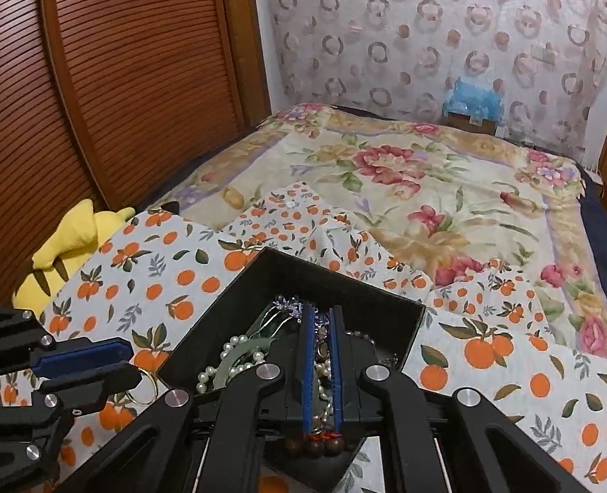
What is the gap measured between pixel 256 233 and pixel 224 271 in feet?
1.43

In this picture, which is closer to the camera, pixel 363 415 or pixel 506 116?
pixel 363 415

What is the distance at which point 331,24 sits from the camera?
153.4cm

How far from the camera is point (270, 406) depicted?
0.232 ft

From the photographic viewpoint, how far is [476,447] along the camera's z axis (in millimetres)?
47

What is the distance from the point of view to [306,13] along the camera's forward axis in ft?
5.05

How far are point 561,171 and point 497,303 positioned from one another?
0.82 metres

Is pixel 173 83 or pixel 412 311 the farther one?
pixel 173 83

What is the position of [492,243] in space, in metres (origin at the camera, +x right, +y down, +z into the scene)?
(0.469, -0.006, 0.621)

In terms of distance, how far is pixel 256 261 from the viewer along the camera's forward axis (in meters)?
0.22

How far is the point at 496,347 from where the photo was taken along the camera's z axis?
187 mm

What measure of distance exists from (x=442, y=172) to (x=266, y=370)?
3.188 ft

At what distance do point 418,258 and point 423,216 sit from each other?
167mm

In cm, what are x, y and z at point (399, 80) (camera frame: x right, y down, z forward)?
(61.2, -108.8, 161.6)

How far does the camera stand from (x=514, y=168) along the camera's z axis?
86.3cm

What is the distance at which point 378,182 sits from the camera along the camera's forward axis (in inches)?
34.00

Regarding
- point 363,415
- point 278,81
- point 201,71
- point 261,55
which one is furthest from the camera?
point 278,81

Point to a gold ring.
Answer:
(145, 385)
